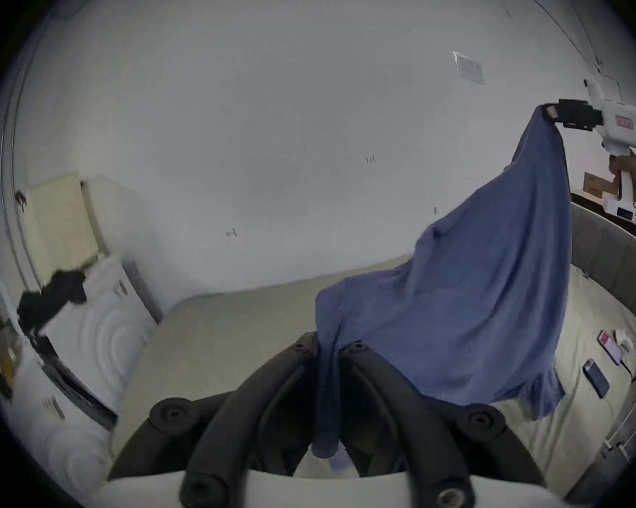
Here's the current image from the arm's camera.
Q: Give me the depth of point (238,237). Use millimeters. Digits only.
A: 852
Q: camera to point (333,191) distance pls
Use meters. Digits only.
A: 0.816
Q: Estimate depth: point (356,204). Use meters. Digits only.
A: 0.849
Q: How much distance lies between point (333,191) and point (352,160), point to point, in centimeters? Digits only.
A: 15.1
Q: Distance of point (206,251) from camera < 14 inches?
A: no
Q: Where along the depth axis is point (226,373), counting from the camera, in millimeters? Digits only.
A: 515
